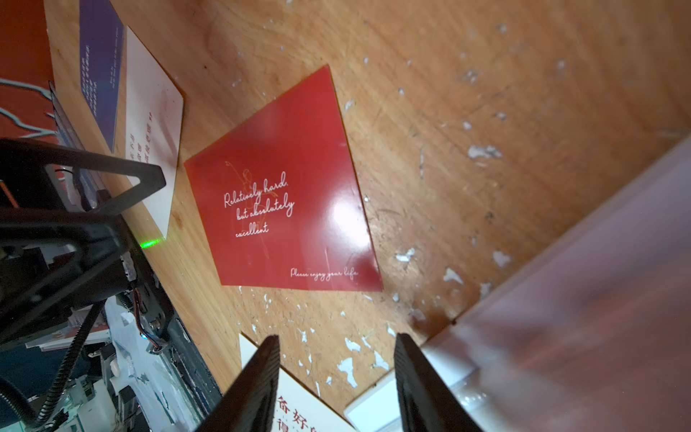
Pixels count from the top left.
Roughly how far is the spot at pixel <578, 106> from the spot at pixel <448, 354> in the actual scene?
8.5cm
The spot at pixel <448, 354> vs the spot at pixel <131, 107>: is the first one nearer the camera?
Yep
Distance of the spot at pixel <578, 106> from the lens?
6.3cm
Give the depth of the spot at pixel <403, 161> relative to the camera.
9.1cm
